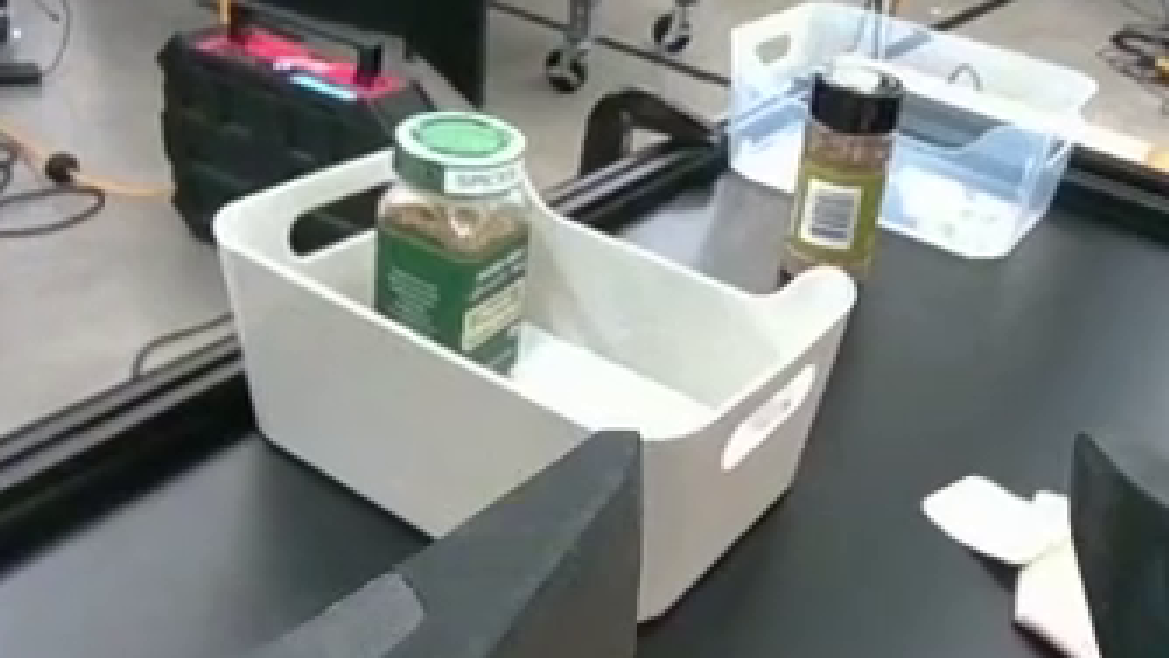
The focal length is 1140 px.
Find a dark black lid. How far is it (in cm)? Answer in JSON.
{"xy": [855, 92], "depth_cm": 52.8}
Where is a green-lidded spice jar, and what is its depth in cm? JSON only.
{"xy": [456, 208], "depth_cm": 38.6}
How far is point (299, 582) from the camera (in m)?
0.35
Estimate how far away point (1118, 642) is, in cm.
9.3
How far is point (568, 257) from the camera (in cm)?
47.2
